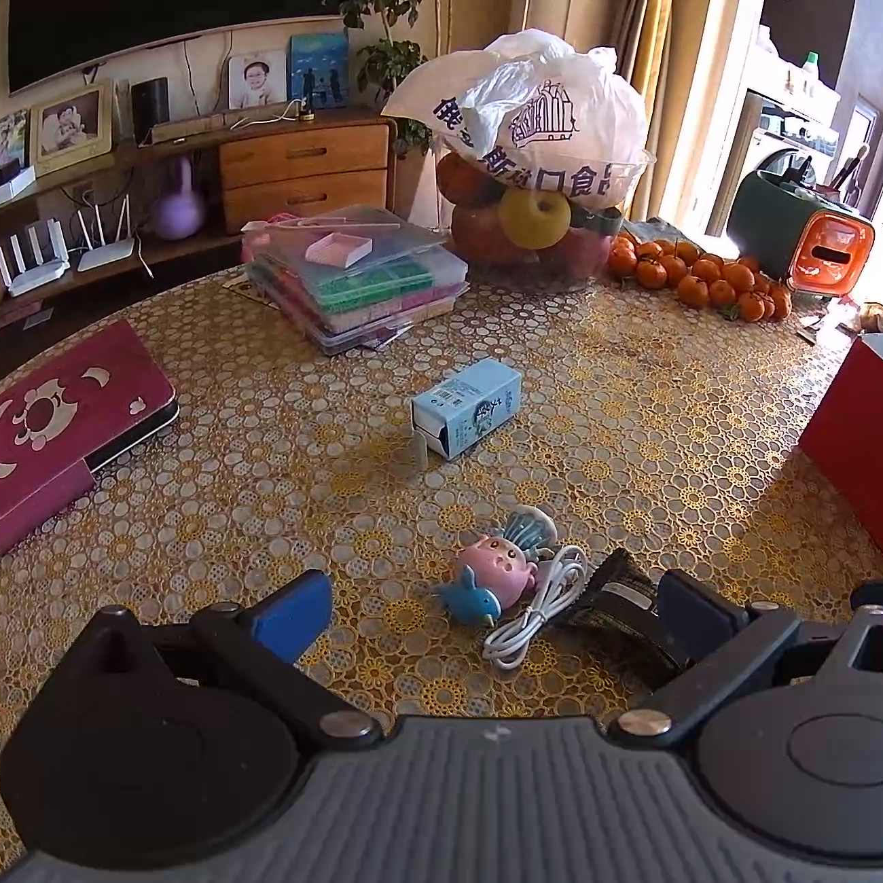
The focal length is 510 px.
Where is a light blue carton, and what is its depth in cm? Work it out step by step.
Location: (467, 407)
Edge pixels: (413, 440), (521, 376)
Size in pixels = √((521 - 413)² + (440 - 376)²) = 126 px
Actual size ≈ 8.1 cm
Distance from the camera = focal length × actual size / size in pixels = 510 × 8.1 / 126 = 32.8 cm
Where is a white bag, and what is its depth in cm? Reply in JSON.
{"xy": [541, 170], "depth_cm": 38.4}
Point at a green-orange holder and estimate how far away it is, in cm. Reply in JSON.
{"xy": [800, 230], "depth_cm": 51.0}
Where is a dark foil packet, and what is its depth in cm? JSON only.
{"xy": [619, 598], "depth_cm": 22.5}
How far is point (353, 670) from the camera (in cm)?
21.3
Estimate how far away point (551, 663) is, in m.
0.227
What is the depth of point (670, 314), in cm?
49.2
